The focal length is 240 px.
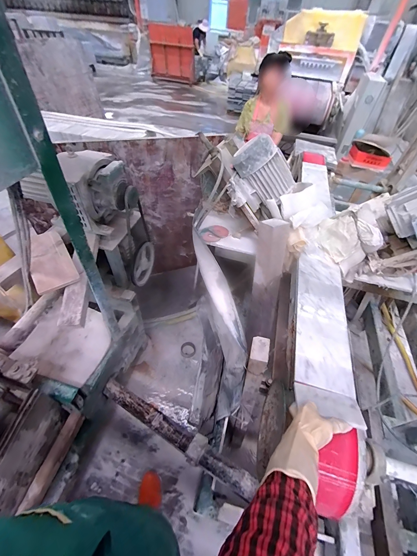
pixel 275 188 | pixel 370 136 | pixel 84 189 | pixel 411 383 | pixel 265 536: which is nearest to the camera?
pixel 265 536

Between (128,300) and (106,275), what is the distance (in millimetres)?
143

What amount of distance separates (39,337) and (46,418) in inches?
14.23

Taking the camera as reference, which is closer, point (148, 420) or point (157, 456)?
point (148, 420)

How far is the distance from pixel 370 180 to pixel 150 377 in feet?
6.800

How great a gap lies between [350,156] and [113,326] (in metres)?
2.081

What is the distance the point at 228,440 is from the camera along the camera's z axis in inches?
43.96

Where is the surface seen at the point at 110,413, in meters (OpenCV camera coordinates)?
(-0.475, 0.655, 1.165)

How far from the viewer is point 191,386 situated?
134.4 centimetres

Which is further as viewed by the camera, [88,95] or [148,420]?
[88,95]

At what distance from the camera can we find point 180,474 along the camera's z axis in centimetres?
105.4

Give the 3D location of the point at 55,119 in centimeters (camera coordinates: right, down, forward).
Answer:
(-94.1, -97.3, 148.3)

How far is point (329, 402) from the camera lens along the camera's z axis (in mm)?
573

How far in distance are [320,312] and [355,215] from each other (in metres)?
0.422

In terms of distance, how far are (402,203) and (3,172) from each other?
1.090m

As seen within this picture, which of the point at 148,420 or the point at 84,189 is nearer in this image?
the point at 84,189

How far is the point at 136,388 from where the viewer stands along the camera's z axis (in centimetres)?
128.3

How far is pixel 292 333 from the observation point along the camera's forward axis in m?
0.709

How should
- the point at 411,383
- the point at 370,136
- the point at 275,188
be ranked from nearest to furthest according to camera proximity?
the point at 275,188
the point at 411,383
the point at 370,136

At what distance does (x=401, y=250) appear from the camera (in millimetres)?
909

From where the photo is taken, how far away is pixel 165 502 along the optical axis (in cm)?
100.0

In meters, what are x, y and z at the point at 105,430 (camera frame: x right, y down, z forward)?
(-0.483, 0.711, 1.127)

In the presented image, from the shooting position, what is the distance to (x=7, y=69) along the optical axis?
0.379m
